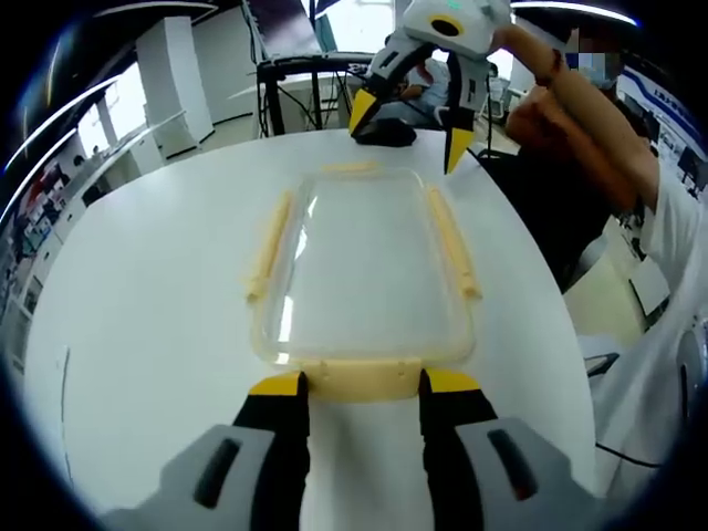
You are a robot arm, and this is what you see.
Input: In this picture, how far from the camera is the point at column 185, row 342, in m?
Output: around 0.128 metres
Input: Distance between the point at column 276, row 240 and the point at column 351, row 181 please
(in m)
Output: around 0.109 metres
Input: camera to the point at column 351, row 181 distance pls
(in m)
Output: around 0.240 metres
Input: Would you say the point at column 333, row 168 sits under 0.5 metres away from the camera? Reply YES or NO.
Output: YES
Input: Taking depth into account, what's the distance between the point at column 383, row 160 and the point at column 530, row 395, in m?
Output: around 0.285 metres
Input: Next: the point at column 530, row 395 or the point at column 276, row 240, which is closer to the camera?
Output: the point at column 530, row 395
Input: Depth estimate for the point at column 383, row 160, please. (in m)
Output: around 0.272 metres
